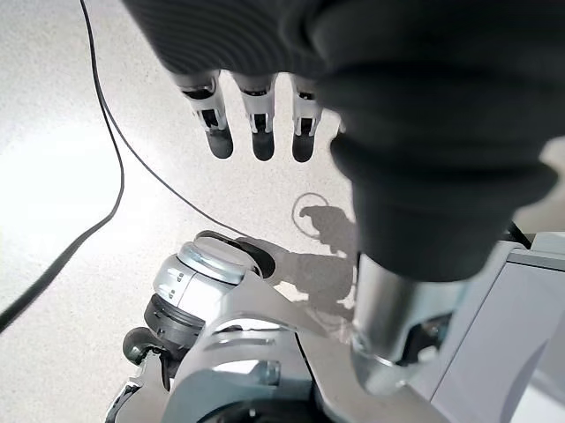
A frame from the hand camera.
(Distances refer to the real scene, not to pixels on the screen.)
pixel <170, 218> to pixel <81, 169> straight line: 7.8 inches
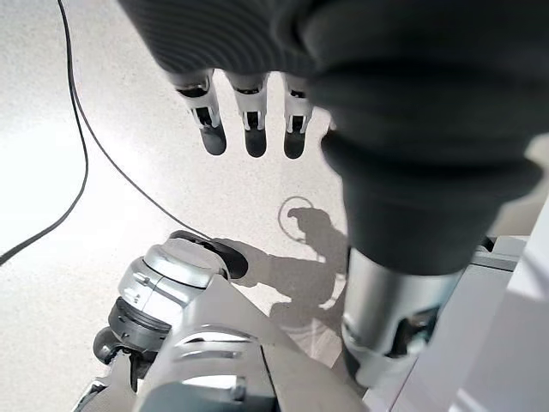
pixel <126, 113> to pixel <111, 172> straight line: 5.5 inches
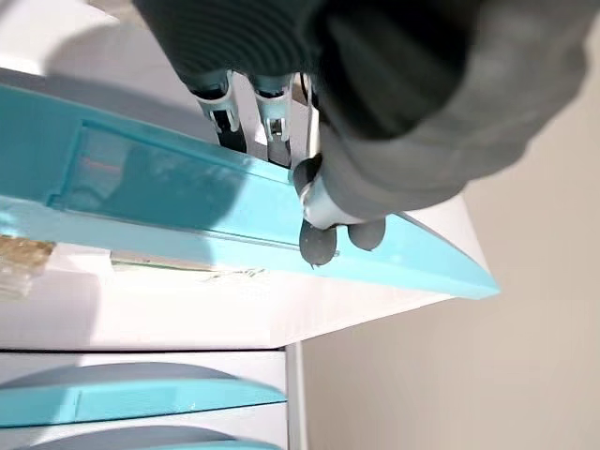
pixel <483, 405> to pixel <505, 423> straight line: 1.4 inches
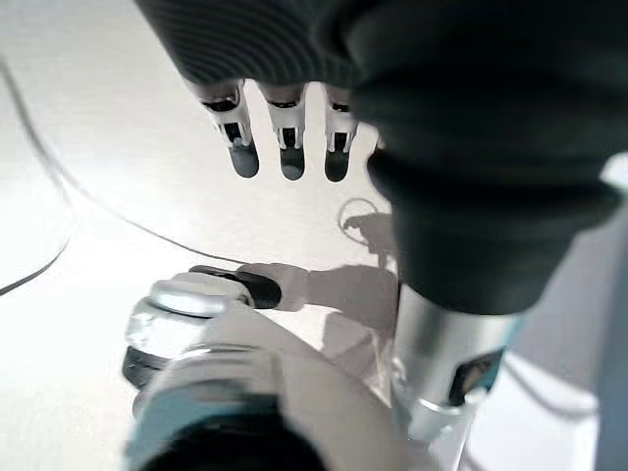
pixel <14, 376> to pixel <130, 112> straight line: 21.3 inches
